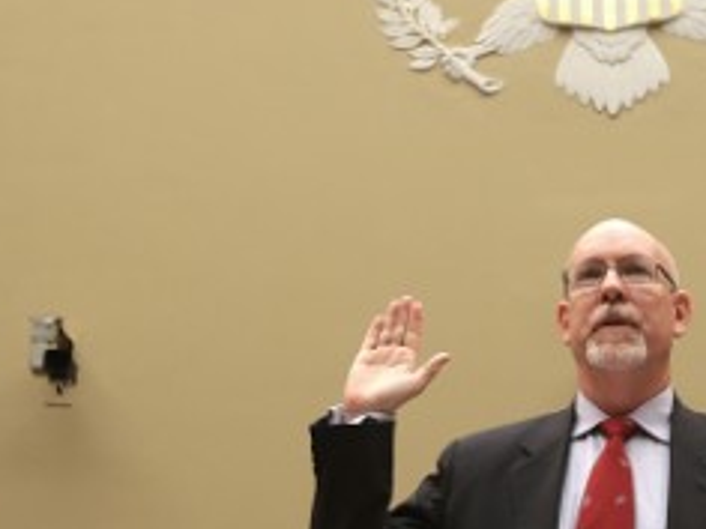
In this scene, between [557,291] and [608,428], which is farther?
[557,291]

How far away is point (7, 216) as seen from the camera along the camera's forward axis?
5.42 m

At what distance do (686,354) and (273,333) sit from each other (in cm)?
122

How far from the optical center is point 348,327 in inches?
205

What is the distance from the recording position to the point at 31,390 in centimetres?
528

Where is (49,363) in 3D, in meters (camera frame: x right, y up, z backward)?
(-0.88, -0.29, -5.20)

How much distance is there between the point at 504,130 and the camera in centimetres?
529

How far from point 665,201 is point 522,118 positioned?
1.67 ft

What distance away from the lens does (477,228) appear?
17.1 feet

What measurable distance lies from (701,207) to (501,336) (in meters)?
0.71

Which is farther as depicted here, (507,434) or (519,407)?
(519,407)

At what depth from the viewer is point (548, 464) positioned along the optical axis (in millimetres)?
2723

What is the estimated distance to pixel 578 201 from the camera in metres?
5.18

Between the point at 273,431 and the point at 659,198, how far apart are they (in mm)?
1330

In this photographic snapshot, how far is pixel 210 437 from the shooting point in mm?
5191

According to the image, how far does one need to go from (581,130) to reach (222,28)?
1175 millimetres

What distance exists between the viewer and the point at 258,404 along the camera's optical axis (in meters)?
5.19

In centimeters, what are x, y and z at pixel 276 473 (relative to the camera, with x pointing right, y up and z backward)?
(-22, -61, -514)

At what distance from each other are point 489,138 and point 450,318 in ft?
1.86

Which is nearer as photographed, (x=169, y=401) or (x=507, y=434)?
(x=507, y=434)

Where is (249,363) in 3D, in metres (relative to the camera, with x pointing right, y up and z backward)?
(-0.30, -0.29, -5.23)
